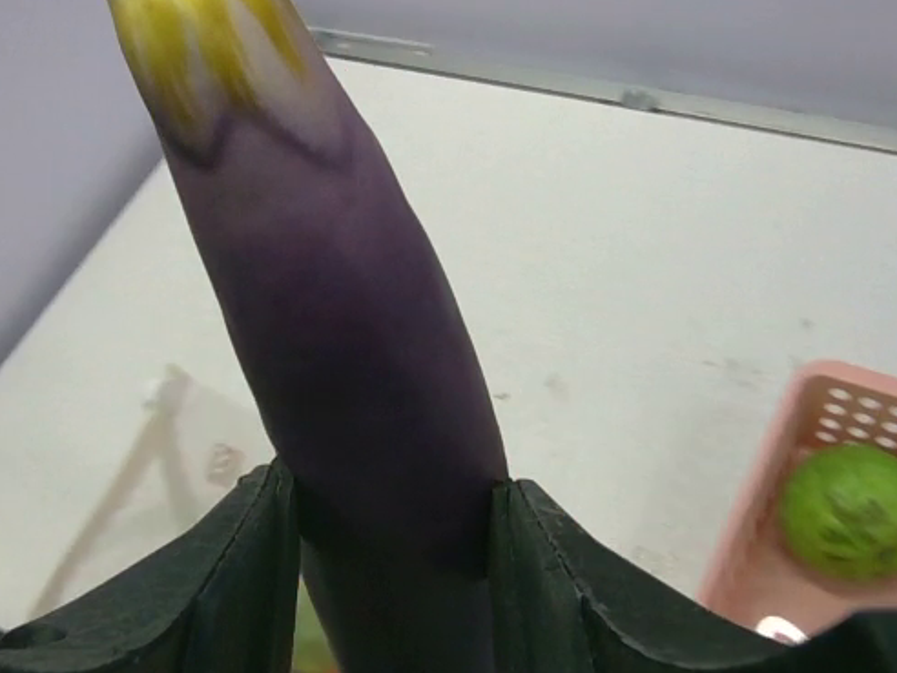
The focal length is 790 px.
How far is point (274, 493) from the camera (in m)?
0.126
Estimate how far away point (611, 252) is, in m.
0.588
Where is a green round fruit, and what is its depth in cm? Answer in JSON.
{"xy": [859, 506], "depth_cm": 38.8}
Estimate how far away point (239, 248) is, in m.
0.111
